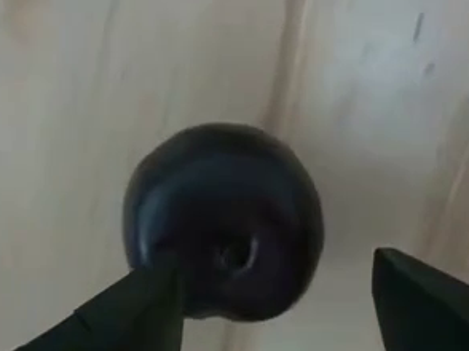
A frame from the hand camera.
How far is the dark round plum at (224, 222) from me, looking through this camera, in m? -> approx. 0.126 meters
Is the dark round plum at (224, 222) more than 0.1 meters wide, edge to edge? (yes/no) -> no
